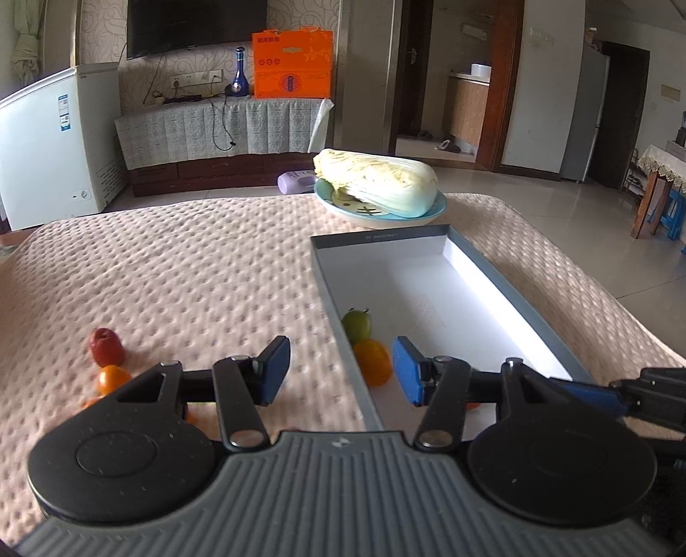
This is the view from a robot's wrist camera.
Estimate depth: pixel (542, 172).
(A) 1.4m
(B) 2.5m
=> B
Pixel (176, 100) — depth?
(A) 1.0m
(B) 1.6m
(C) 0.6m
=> B
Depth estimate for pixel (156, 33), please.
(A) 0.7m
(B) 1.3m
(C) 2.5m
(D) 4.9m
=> B
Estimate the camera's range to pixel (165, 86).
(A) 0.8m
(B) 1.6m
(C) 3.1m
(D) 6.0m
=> B
